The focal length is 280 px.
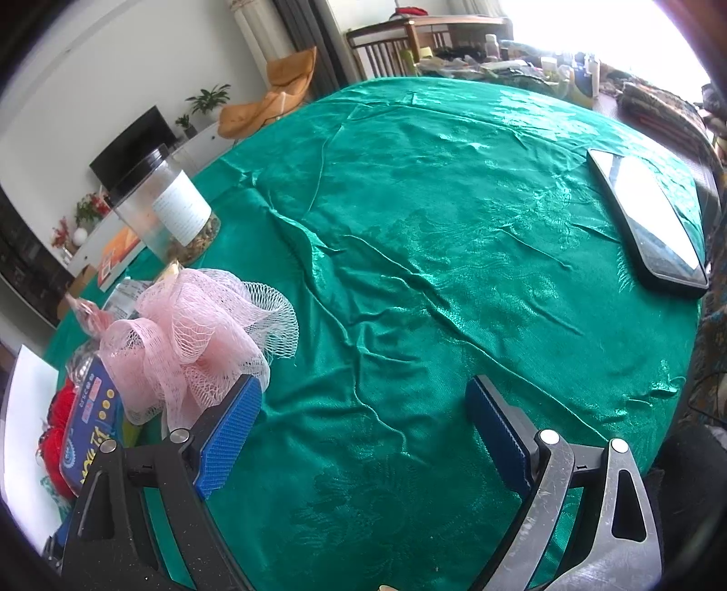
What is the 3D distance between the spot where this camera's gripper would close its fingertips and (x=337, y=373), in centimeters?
1.3

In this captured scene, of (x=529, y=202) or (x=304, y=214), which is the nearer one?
(x=529, y=202)

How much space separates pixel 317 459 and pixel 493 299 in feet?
0.378

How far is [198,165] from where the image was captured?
6.837ft

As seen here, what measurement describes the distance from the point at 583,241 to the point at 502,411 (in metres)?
0.129

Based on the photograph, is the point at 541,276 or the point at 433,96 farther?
the point at 433,96

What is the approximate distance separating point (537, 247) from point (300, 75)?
2186mm

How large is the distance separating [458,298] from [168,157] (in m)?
0.277

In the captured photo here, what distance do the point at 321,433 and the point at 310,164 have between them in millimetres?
275

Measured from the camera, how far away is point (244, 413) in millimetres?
94

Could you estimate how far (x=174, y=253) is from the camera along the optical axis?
0.236m

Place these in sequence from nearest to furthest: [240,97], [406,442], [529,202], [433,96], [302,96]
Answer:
[406,442], [529,202], [433,96], [302,96], [240,97]

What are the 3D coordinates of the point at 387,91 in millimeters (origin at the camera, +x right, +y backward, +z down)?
(52, -419, -397)

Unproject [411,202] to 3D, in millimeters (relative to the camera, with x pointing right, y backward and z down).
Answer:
(38, -196, -74)

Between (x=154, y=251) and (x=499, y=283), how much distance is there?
12.13 inches

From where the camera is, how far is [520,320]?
12.1 cm

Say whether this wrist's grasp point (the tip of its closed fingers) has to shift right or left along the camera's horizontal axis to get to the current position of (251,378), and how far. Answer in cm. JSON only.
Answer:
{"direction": "left", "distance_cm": 4.6}

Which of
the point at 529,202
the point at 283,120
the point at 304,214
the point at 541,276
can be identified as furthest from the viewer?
the point at 283,120

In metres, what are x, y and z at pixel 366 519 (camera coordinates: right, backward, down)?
(0.003, -0.091, 0.090)

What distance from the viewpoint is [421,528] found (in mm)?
83

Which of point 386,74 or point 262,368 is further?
point 386,74

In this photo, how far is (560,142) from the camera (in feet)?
0.640

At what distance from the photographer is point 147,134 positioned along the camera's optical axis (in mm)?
1687

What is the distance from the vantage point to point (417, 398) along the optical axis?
4.58 inches

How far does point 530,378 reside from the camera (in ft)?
0.342

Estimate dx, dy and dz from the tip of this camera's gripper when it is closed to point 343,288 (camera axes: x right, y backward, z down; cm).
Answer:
(-1.1, -3.6, -4.4)

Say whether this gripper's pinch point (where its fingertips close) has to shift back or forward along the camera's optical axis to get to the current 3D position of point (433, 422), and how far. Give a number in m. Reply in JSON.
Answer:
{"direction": "back", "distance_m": 0.021}
